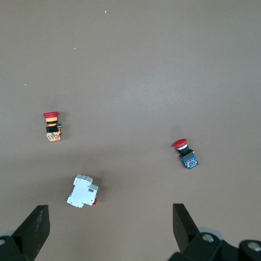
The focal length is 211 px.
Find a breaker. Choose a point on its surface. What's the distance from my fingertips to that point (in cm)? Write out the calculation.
Where the fingertips would meet: pixel (110, 207), depth ≈ 16.4 cm
Breaker: pixel (82, 191), depth ≈ 55.5 cm
Forward = object depth − fingertip depth = 55.5 − 16.4 = 39.1 cm
Right of the fingertips ≈ -10.0 cm
Down from the fingertips ≈ 10.0 cm
Total distance = √(forward² + right² + down²) = √(39.1² + (-10.0)² + 10.0²) = 41.6 cm
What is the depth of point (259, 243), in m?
0.096
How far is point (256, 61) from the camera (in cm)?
56.9
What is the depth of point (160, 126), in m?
0.580
